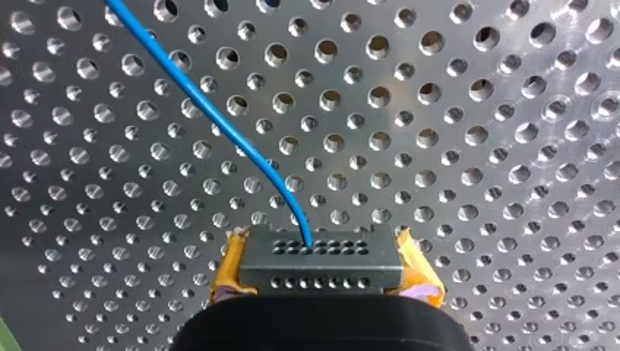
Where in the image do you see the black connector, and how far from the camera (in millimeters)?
(322, 256), 115 millimeters

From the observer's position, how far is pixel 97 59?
0.182 meters

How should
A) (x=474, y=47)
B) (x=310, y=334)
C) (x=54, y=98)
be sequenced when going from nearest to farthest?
(x=310, y=334) → (x=474, y=47) → (x=54, y=98)

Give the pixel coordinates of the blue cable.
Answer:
(220, 122)

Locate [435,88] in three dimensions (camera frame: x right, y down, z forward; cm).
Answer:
(5.1, -4.1, 18.2)

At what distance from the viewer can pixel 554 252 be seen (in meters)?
0.218

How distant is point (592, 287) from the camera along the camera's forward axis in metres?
0.229

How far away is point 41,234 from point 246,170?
12.4 centimetres

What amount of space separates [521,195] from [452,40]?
0.080 meters

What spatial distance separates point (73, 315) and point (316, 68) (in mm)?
218

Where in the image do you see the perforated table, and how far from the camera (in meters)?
(474, 146), 0.191 meters

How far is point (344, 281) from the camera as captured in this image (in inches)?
4.42

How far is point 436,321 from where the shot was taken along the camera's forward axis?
8.0 centimetres

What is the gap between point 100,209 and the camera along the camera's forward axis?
0.225 metres

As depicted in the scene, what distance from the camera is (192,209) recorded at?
220 millimetres

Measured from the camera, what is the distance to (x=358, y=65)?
6.89 inches

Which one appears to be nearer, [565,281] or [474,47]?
[474,47]

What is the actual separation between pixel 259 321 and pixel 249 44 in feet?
0.413

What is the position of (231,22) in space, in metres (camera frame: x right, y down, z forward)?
(-0.031, -0.064, 0.170)

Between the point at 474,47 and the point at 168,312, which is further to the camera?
the point at 168,312
